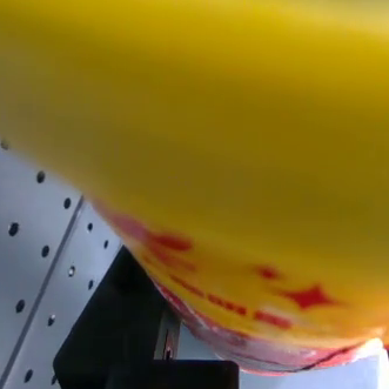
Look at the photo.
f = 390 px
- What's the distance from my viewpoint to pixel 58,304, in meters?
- 0.19 m
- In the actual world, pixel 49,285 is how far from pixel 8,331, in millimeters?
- 27 mm
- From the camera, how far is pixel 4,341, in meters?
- 0.16 m
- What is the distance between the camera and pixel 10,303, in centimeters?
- 16 cm
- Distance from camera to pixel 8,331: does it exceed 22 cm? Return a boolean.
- false
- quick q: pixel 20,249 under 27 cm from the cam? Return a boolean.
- true
